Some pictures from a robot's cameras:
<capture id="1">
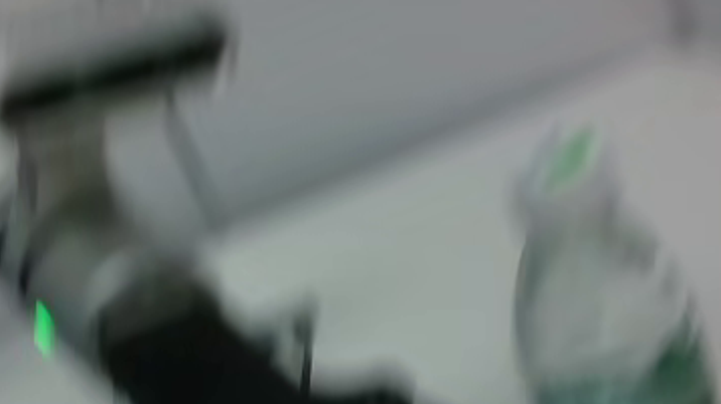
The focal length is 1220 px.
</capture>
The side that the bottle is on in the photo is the right.
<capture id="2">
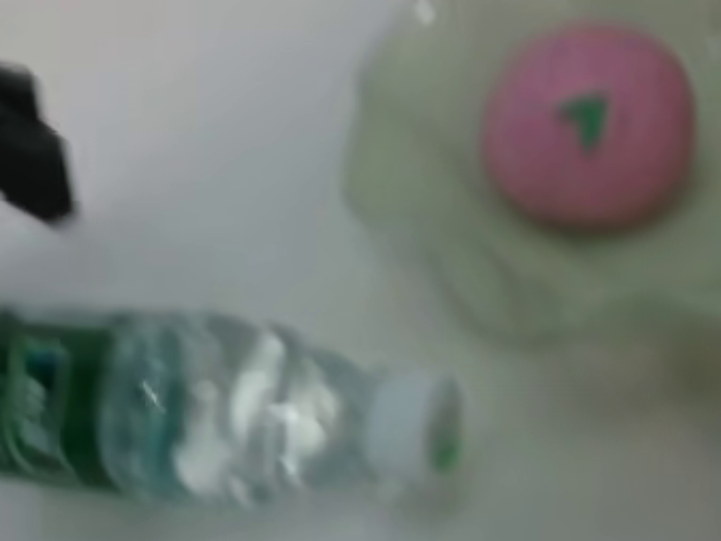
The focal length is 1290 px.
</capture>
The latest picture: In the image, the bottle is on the left.
